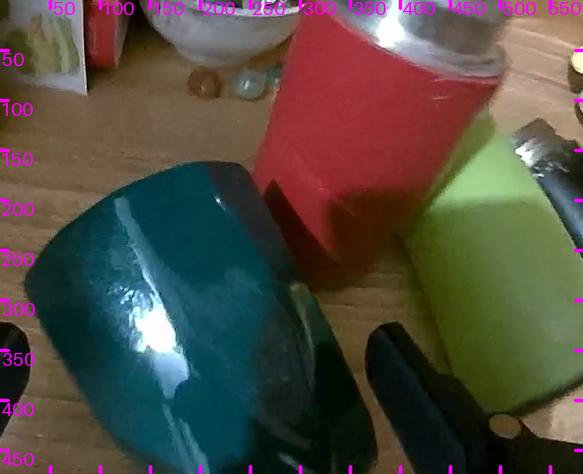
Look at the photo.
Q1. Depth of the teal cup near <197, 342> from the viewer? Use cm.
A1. 9.1 cm

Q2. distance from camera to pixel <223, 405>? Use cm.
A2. 9.0 cm

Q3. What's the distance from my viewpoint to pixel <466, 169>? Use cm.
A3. 16.5 cm

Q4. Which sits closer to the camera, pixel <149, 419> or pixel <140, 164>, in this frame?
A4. Pixel <149, 419>

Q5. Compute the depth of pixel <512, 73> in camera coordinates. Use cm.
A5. 35.7 cm

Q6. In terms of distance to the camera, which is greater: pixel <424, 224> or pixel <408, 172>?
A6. Pixel <424, 224>

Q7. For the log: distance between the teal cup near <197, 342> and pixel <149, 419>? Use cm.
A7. 2.0 cm

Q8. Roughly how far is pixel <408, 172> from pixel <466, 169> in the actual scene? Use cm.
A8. 4.8 cm

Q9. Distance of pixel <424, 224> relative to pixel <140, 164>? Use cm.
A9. 12.3 cm

